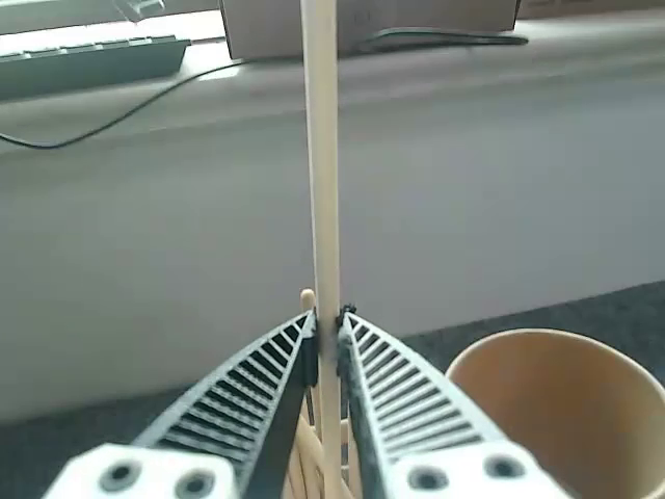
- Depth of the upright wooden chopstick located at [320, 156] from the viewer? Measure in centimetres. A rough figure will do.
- 10 centimetres, roughly.
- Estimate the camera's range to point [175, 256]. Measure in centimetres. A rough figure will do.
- 37 centimetres.
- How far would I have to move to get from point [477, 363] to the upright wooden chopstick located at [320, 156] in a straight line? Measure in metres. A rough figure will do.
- roughly 0.12 metres
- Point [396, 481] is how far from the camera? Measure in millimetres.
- I'd estimate 72 millimetres.
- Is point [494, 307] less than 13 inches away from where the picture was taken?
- nope
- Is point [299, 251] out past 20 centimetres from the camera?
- yep
